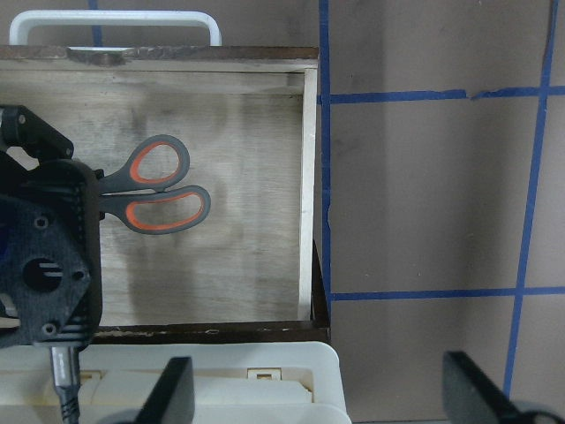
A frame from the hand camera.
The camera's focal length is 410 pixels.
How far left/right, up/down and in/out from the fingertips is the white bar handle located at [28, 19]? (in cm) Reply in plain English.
Seen from the gripper's frame, the fingertips reach the white bar handle located at [28, 19] by moving 21.5 cm left, 19.2 cm up and 17.9 cm forward.
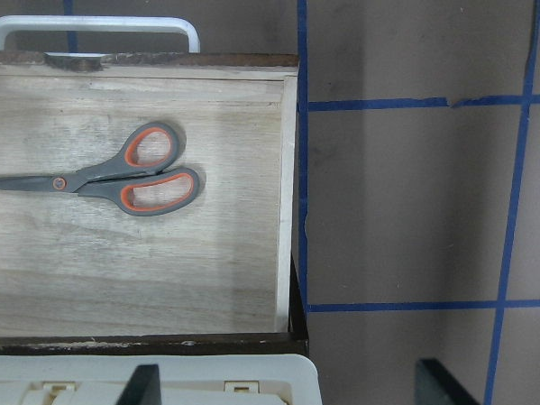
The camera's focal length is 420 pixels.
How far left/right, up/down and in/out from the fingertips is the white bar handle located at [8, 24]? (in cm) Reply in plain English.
Seen from the gripper's frame, the fingertips reach the white bar handle located at [8, 24] by moving 20.2 cm left, 18.9 cm up and 17.8 cm forward.
